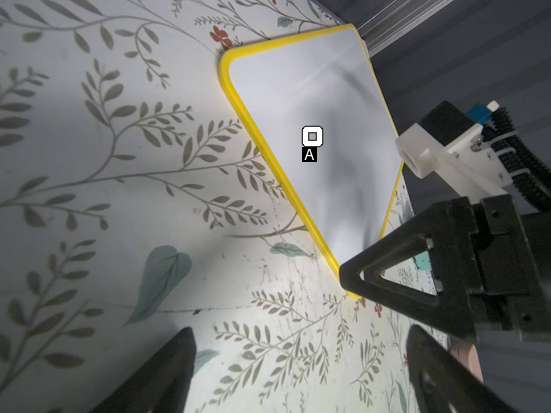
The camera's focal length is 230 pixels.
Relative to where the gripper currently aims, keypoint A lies 12 millimeters to the right and 47 millimeters up.
